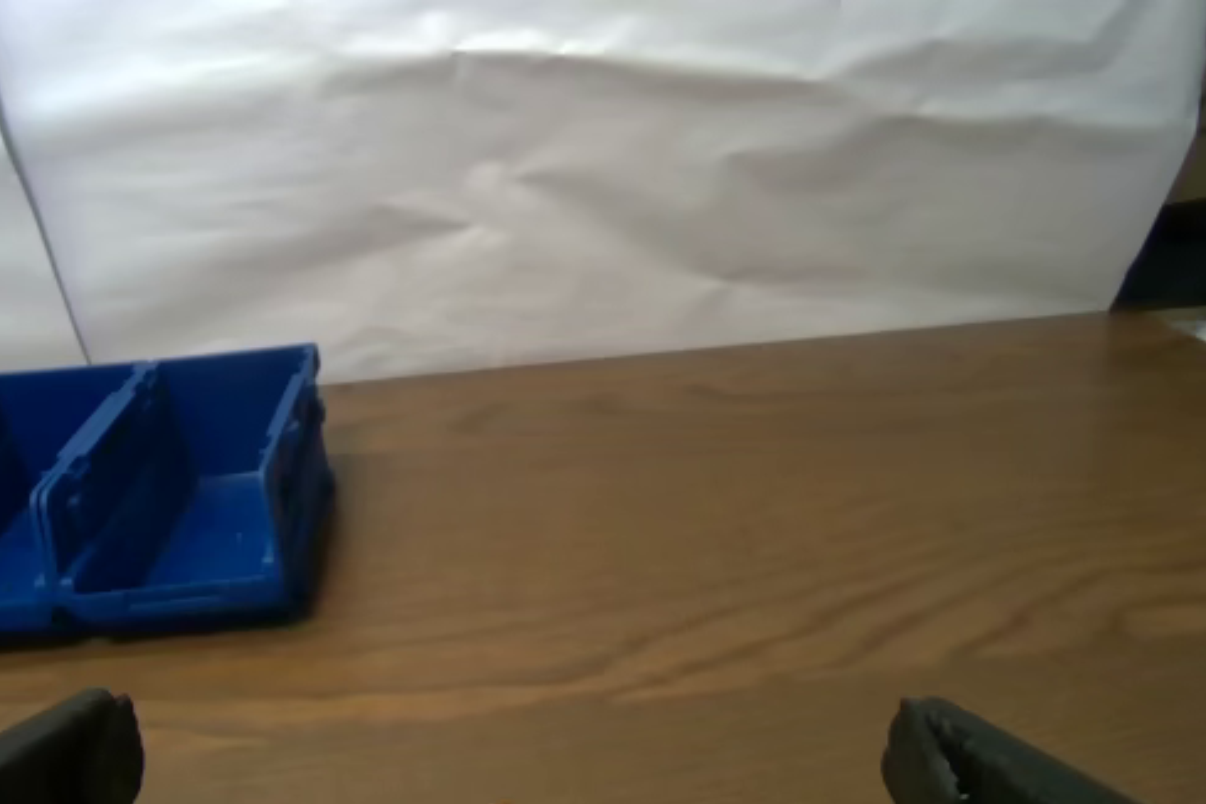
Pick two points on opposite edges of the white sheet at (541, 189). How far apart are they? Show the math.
True size ≈ 80.8 cm
Edge pixels: (38, 189), (1165, 189)
Size in pixels = 1165 - 38 = 1127 px
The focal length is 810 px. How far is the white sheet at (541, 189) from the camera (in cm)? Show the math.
Distance from the camera = focal length × true size / size in pixels = 810 × 80.8 / 1127 = 58.1 cm
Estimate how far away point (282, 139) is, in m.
0.53
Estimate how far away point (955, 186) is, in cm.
58.8
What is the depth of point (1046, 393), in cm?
53.3
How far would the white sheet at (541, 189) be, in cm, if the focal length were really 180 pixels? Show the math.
Distance from the camera = focal length × true size / size in pixels = 180 × 80.8 / 1127 = 12.9 cm
